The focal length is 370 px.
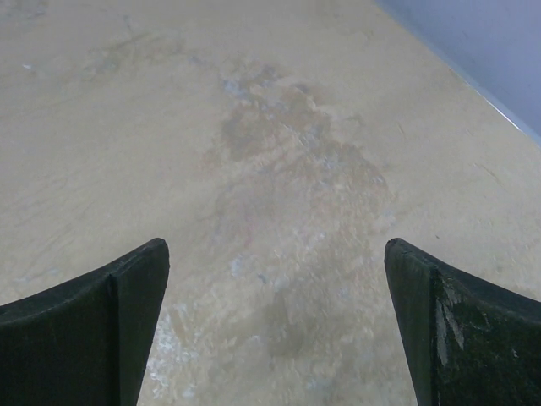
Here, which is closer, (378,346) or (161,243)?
(161,243)

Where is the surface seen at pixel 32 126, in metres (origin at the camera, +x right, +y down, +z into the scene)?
(-0.173, -0.056, 0.271)

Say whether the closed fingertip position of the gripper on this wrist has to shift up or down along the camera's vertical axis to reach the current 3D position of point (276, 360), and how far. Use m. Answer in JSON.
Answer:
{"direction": "down", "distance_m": 0.064}

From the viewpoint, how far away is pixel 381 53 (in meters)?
0.294

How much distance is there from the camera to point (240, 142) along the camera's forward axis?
257mm

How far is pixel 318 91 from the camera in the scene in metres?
0.277

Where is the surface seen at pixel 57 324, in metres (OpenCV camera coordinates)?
(-0.044, 0.025, 0.076)

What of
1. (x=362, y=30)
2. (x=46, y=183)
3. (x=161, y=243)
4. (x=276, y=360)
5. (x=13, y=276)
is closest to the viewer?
(x=161, y=243)

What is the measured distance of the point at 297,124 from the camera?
26.3cm

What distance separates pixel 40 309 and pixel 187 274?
0.135 meters

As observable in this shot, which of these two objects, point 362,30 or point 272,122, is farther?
point 362,30

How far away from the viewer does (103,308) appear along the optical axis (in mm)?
95

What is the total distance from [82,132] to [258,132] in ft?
0.414

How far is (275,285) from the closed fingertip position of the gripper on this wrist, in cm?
6.5

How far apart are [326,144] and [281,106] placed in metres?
0.047

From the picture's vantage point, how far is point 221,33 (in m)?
0.312

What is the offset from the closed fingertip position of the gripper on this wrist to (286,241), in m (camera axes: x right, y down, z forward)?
(0.007, 0.005, 0.071)

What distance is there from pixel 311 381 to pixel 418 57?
0.829 feet

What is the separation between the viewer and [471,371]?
82mm

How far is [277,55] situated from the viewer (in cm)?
29.7

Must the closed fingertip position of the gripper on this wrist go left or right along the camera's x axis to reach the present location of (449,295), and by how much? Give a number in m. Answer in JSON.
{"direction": "right", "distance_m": 0.044}

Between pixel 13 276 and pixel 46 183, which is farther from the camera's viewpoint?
pixel 46 183

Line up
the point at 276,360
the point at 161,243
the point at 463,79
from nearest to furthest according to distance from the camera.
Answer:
the point at 161,243
the point at 276,360
the point at 463,79

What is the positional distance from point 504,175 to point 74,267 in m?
0.276

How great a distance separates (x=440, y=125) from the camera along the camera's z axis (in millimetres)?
258

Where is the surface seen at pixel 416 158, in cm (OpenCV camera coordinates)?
(9.9, -3.0, 24.6)

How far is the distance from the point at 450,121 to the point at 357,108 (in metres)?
0.068
